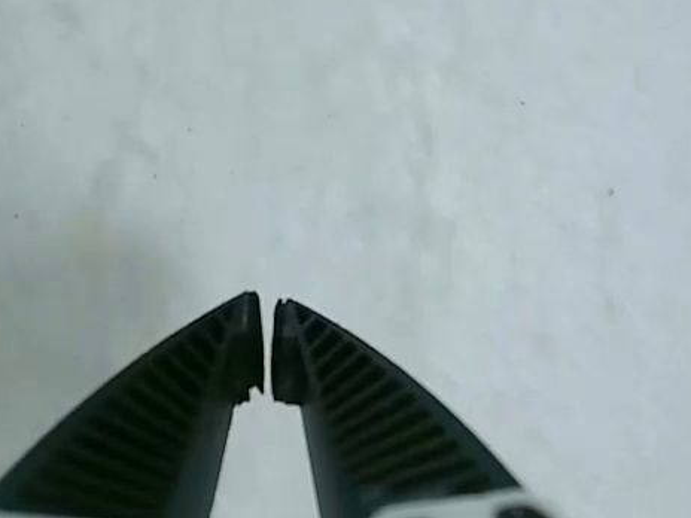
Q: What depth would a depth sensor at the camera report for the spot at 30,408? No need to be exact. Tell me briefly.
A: From the viewpoint of this photo, the spot at 30,408 is 6 inches away.
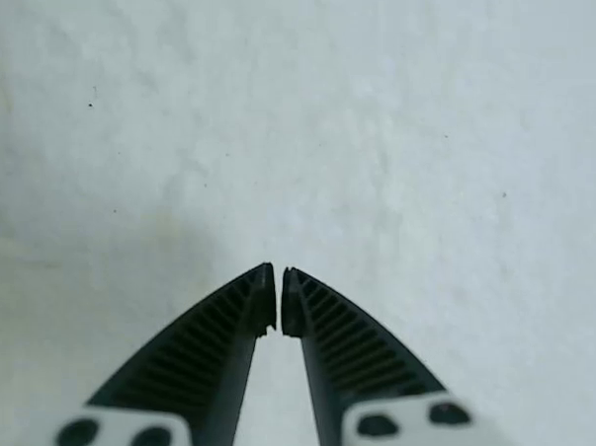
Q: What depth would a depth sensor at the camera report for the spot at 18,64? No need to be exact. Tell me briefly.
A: From the viewpoint of this photo, the spot at 18,64 is 6 inches away.
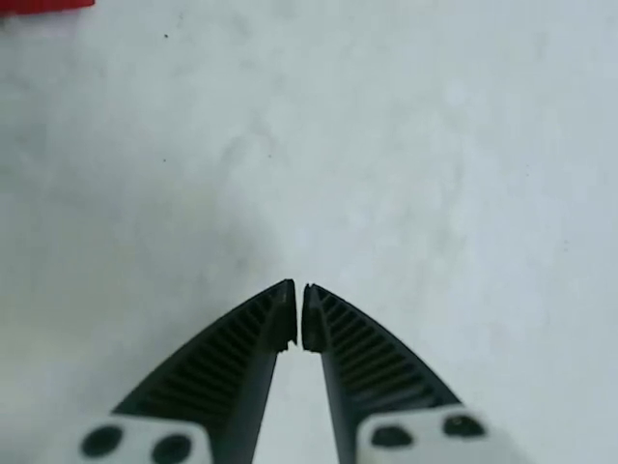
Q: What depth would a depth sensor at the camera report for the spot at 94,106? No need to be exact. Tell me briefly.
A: From the viewpoint of this photo, the spot at 94,106 is 5 inches away.
